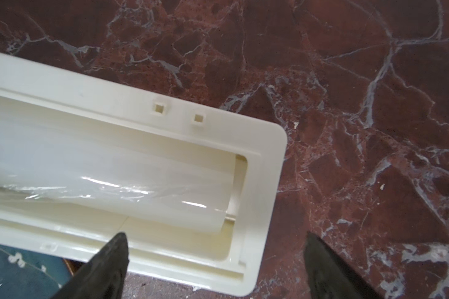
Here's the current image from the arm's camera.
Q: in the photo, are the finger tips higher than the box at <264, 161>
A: No.
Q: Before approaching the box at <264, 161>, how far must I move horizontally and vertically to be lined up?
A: 1.1in to the right, 0.8in up.
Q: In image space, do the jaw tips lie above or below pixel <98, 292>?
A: Above.
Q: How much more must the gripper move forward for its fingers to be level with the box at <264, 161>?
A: 1.2in.
